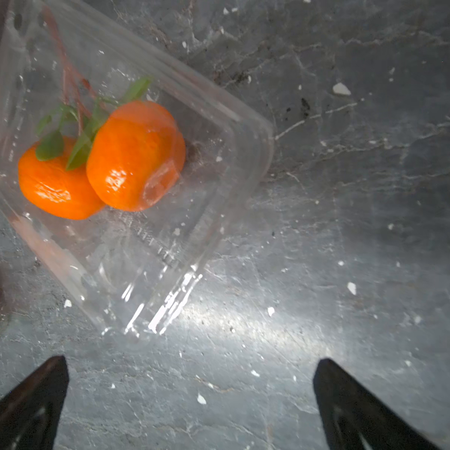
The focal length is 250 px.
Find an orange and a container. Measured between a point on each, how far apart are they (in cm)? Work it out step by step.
Orange: pixel (135, 163), depth ≈ 14.0 cm
Container: pixel (125, 261), depth ≈ 22.0 cm
Offset across the image ≈ 6.7 cm
Depth offset = 22.0 − 14.0 = 8.0 cm
Total distance = √(offset across the image² + depth offset²) = √(6.7² + 8.0²) = 10.4 cm
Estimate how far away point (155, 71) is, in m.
0.184
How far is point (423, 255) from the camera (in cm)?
13.2
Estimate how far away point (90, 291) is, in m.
0.244
